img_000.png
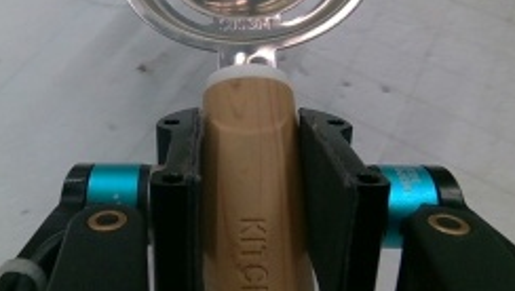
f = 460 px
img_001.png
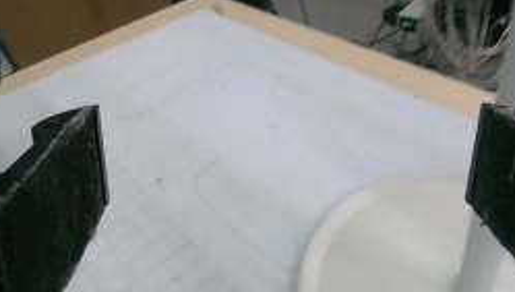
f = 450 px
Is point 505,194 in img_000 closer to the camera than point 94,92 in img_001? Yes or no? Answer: Yes.
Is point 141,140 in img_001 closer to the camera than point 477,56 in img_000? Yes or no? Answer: No.
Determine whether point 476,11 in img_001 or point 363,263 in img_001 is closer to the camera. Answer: point 363,263 in img_001
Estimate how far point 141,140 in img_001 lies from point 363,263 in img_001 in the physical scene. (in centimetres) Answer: 25.8
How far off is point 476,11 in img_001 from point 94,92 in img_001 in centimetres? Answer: 140.9
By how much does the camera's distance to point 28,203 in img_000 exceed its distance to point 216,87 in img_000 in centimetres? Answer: 4.4
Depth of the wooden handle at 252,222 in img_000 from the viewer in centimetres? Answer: 7.9
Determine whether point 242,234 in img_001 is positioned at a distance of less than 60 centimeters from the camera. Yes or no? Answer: Yes.
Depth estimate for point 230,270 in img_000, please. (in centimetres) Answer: 7.6
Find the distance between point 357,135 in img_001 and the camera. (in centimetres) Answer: 41.3
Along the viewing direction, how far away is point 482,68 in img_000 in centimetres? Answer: 18.2
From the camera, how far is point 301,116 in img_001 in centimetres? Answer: 44.7
